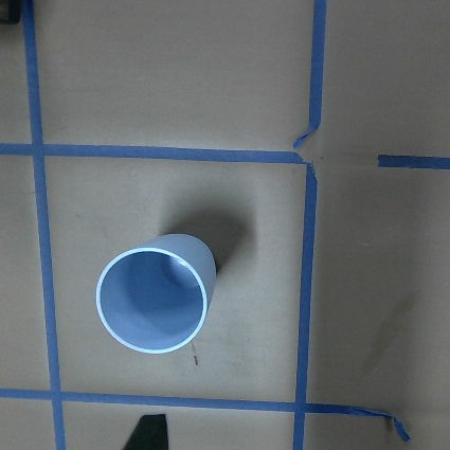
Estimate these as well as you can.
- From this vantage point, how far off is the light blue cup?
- 421 mm
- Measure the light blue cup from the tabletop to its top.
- 97 mm
